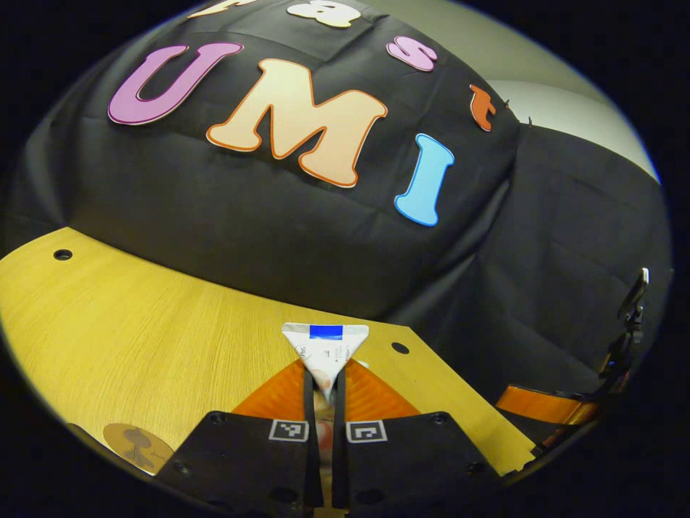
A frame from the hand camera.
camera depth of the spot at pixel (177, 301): 327 millimetres
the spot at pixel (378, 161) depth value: 516 millimetres
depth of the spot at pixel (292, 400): 85 millimetres
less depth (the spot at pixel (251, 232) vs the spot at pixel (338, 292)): the spot at pixel (251, 232)
